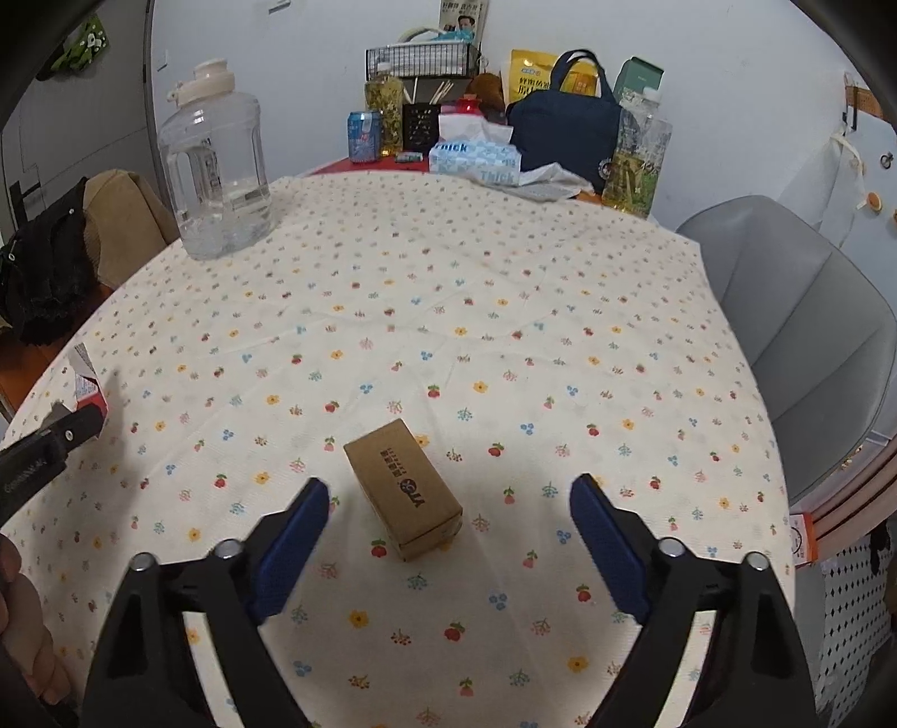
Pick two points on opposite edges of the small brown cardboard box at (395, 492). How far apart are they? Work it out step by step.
Physical span ≈ 2.6 cm
Endpoints: (372, 505), (436, 470)
Span in pixels = √((436 − 372)² + (505 − 470)²) = 73 px
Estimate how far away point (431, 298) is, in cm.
24.4
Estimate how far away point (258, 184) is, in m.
0.29
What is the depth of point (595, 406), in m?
0.19
